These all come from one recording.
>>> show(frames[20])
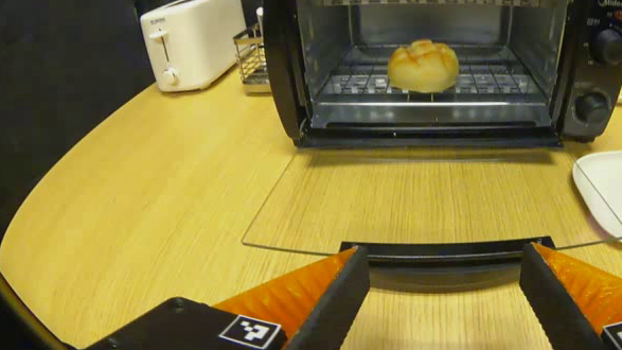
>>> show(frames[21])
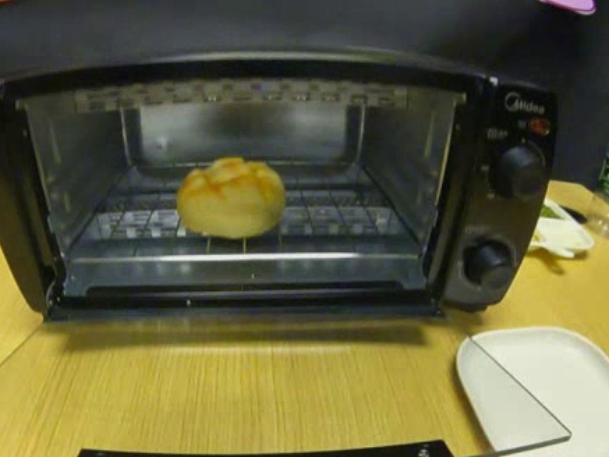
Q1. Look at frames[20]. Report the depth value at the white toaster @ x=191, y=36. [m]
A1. 0.462

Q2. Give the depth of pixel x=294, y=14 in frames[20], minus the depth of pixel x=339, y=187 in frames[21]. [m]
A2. -0.138

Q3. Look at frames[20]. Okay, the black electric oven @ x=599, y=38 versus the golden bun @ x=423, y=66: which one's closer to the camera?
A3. black electric oven

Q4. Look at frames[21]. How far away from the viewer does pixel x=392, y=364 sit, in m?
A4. 0.258

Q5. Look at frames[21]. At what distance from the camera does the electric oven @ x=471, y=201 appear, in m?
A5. 0.239

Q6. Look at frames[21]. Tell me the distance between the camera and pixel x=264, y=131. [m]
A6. 0.412

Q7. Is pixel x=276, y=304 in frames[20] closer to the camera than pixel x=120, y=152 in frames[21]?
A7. yep

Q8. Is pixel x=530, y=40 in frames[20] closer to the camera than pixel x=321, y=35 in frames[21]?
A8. yep

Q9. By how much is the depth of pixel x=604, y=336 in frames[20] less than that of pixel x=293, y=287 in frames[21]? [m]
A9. 0.213

